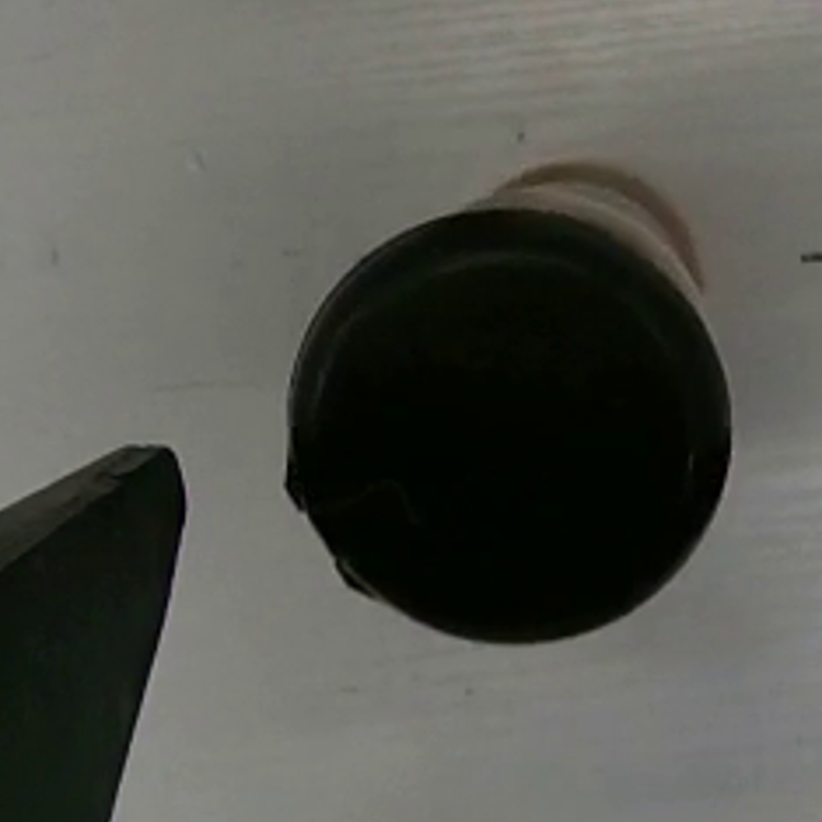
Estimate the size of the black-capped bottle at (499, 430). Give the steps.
Actual size ≈ 4.0 cm
Endpoints: (308, 520), (707, 333)
Size in the image = √((707 - 308)² + (520 - 333)²) = 441 px
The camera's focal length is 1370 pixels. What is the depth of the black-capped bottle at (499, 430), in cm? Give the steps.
Distance = focal length · actual size / size in the image = 1370 · 4.0 / 441 = 12.4 cm
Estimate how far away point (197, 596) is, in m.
0.241
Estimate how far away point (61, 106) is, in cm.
22.7
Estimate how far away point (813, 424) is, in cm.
22.8
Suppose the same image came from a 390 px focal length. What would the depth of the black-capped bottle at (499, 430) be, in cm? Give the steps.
Distance = focal length · actual size / size in the image = 390 · 4.0 / 441 = 3.5 cm
